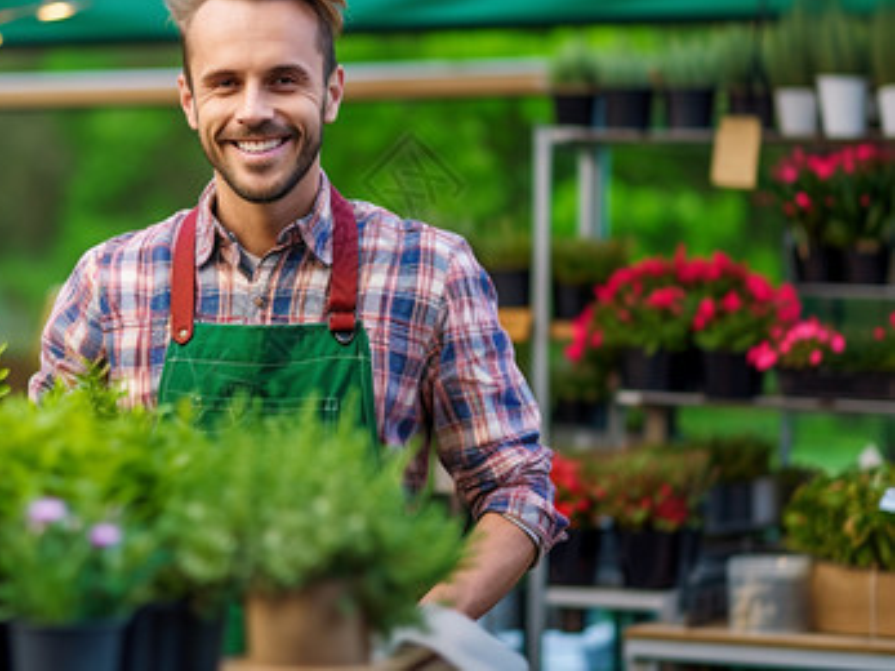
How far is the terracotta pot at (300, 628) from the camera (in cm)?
133.2
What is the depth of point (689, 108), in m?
5.367
